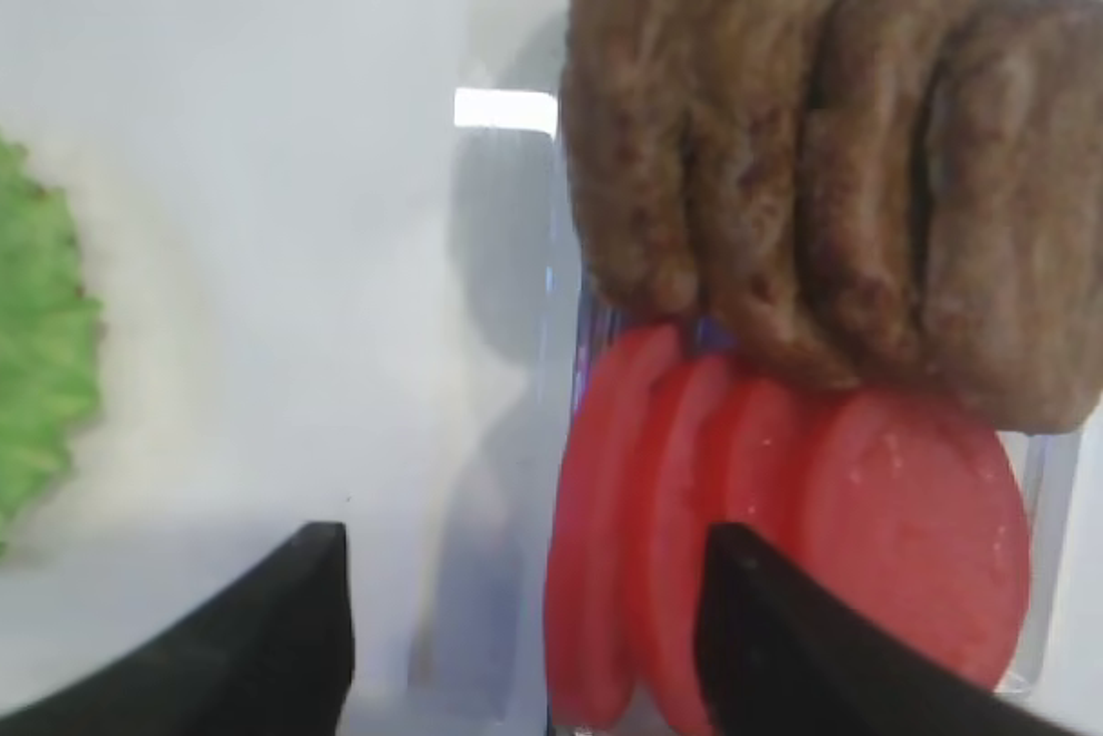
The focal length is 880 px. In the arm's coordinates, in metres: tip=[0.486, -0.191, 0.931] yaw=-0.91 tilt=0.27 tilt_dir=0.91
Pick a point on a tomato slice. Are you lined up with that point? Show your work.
Tomato slice: at (589, 666)
Going straight down, the gripper lands at: (536, 536)
Offset right in the picture ≈ 0.010 m
Offset up in the picture ≈ -0.025 m
Picture right, in the arm's axes = (cos(yaw), sin(yaw)) = (cos(-0.91), sin(-0.91)) = (0.614, -0.790)
Picture up, in the arm's axes = (-sin(yaw), cos(yaw)) = (0.790, 0.614)
Move = offset right × picture right + offset up × picture up = 0.010 × (0.614, -0.790) + (-0.025) × (0.790, 0.614) = (-0.014, -0.023) m
Goal = tip + move = (0.486, -0.191) + (-0.014, -0.023) = (0.472, -0.214) m
Distance to move = √((-0.014)² + (-0.023)²) = 0.027 m
Lined up (within 0.02 m)? 0.027 ≥ 0.02, so no
